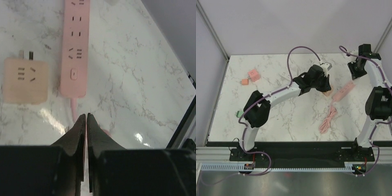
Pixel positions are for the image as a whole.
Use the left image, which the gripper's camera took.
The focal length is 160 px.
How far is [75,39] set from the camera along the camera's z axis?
0.28 meters

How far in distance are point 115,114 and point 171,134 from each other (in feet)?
0.61

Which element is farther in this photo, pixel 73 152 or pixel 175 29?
pixel 175 29

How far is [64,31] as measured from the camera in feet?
0.89

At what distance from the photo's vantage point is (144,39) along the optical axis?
401 millimetres

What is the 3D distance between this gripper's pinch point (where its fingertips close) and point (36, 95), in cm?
9.5

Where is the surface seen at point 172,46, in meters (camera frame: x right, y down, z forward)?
(0.211, -0.147, 0.469)

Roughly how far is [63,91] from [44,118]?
0.06m

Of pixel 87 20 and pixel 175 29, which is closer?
pixel 87 20

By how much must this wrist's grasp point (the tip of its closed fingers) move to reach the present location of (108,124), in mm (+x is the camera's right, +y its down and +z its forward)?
(33, 36, 182)

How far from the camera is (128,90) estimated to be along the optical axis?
14.30 inches

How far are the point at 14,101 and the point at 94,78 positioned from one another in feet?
0.54

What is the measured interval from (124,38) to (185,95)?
249 mm

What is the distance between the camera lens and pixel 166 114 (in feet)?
1.39

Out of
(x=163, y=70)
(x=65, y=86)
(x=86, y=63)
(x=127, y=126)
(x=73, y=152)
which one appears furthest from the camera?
(x=163, y=70)

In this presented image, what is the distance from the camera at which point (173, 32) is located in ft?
1.54

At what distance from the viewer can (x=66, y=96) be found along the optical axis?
26.3 cm

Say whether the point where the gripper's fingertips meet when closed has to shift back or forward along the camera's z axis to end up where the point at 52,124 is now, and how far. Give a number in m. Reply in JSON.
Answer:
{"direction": "forward", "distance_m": 0.124}

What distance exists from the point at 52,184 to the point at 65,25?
0.930 ft

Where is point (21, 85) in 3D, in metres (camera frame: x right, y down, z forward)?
(-0.098, -0.016, 0.199)

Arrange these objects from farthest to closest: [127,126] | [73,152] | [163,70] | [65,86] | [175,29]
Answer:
[175,29]
[163,70]
[127,126]
[65,86]
[73,152]

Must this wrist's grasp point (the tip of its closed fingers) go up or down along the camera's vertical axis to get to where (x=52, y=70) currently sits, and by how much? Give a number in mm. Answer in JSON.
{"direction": "up", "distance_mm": 68}

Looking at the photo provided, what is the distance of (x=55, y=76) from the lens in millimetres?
281

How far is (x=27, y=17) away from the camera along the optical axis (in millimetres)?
263

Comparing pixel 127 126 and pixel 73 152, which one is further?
pixel 127 126

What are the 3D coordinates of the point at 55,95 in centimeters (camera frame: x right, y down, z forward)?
(-7.5, -0.5, 27.9)

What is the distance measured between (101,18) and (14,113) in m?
0.26
